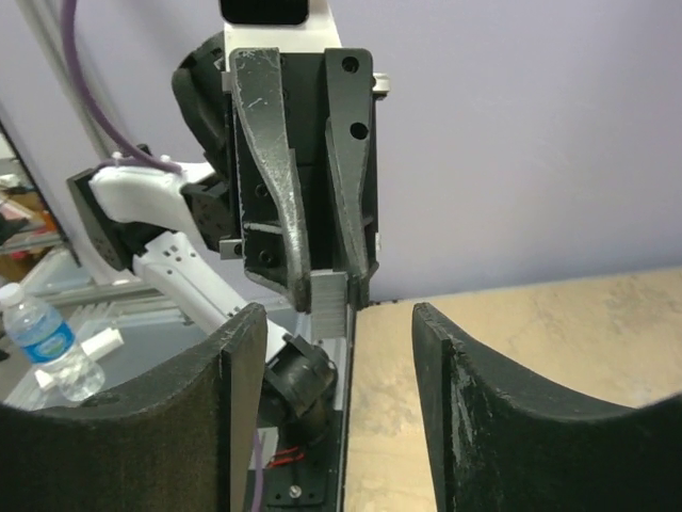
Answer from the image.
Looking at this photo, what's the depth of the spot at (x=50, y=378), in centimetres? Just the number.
74.8
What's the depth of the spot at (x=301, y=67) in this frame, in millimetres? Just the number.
209
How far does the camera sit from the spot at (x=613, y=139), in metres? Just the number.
0.646
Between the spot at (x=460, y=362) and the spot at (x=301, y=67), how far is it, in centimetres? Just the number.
16.3
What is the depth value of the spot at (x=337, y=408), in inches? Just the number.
24.6
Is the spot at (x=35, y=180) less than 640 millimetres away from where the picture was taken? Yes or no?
no
